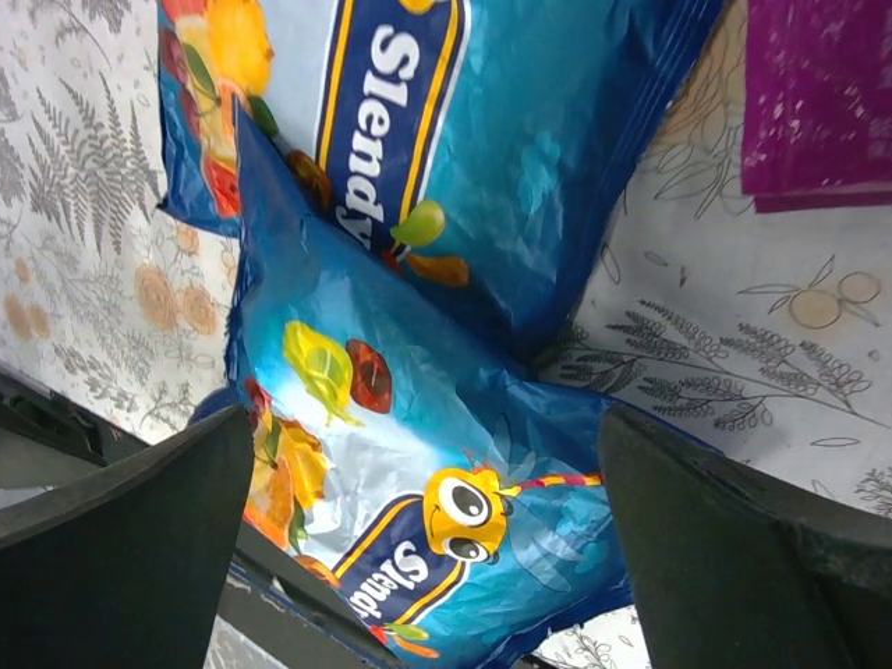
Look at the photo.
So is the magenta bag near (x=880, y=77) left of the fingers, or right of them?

That's right.

